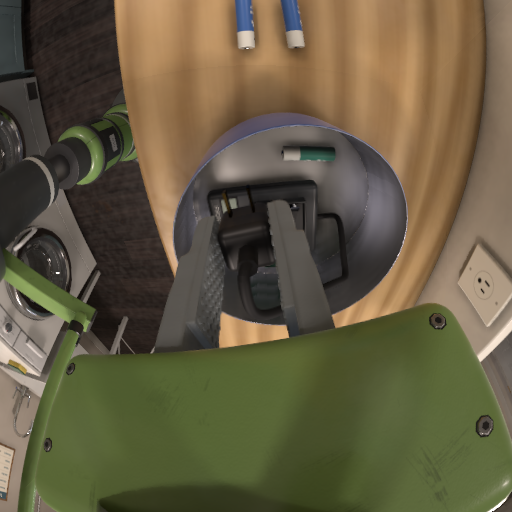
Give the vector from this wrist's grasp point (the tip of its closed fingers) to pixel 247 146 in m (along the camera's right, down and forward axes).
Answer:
(-0.002, -0.077, 0.068)

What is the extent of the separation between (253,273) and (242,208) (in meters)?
0.043

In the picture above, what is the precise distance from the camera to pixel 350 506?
20 mm

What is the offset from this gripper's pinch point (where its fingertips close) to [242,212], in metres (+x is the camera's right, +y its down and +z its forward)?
(-0.001, 0.002, -0.014)

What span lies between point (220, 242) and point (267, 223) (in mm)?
25

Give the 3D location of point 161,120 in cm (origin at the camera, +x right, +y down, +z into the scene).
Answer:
(-8.9, -12.8, 19.3)

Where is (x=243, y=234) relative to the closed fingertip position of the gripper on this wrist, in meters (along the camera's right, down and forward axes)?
(0.000, 0.015, -0.029)

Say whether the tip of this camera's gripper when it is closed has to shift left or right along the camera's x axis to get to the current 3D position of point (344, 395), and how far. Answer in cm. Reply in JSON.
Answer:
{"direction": "right", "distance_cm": 2.1}

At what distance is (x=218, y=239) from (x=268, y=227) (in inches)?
0.99

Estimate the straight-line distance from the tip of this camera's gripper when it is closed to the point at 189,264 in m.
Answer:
0.059

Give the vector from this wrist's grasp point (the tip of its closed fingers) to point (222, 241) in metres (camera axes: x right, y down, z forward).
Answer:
(-0.010, 0.018, -0.027)

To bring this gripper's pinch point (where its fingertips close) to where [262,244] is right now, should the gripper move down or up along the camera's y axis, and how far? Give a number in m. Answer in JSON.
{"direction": "down", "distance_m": 0.020}

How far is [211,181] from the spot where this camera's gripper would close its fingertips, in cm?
10.8

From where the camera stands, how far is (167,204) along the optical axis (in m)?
0.249

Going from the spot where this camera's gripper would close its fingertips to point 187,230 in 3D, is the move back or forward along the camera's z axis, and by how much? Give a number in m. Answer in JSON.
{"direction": "forward", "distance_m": 0.080}

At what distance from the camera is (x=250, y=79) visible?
0.175 metres

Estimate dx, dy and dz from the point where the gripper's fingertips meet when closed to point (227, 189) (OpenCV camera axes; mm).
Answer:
(-22, -39, 84)

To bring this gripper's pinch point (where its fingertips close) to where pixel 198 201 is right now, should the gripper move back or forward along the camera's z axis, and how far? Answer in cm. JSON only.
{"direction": "forward", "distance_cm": 10.1}

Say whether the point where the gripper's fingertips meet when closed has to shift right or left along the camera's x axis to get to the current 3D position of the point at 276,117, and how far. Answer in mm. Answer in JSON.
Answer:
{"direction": "right", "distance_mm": 22}

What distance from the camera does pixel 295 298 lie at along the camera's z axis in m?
0.071
